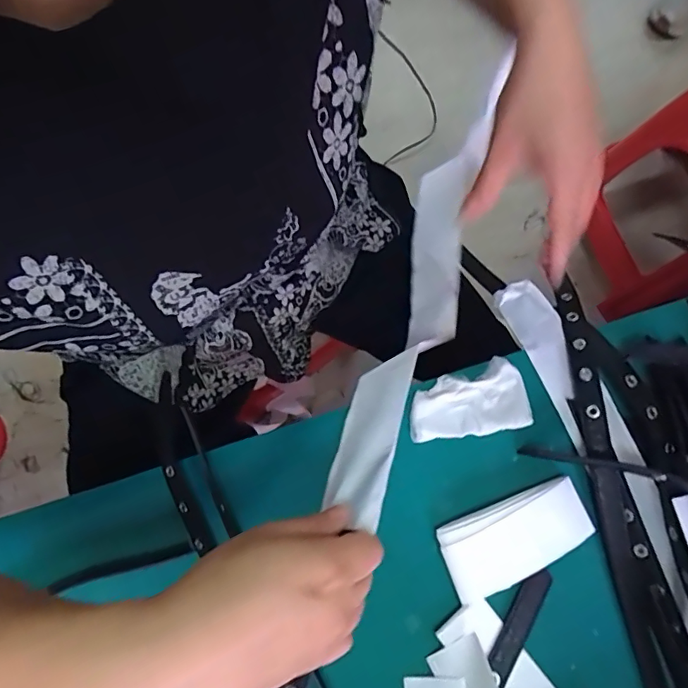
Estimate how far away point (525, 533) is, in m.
0.383
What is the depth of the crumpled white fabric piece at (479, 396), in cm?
40.6
